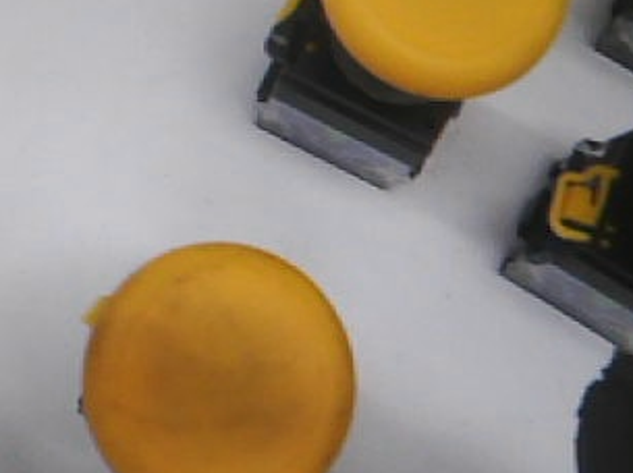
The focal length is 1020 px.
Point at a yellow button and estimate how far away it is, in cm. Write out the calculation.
Position in the image: (218, 374)
Endpoints: (84, 383), (353, 383)
Size in the image = 353 - 84 = 269 px
True size ~ 3.7 cm
Distance = focal length * true size / size in the image = 1020 * 3.7 / 269 = 14.0 cm
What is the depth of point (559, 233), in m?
0.19
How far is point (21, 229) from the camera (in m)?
0.21
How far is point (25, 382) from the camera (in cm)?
20.8
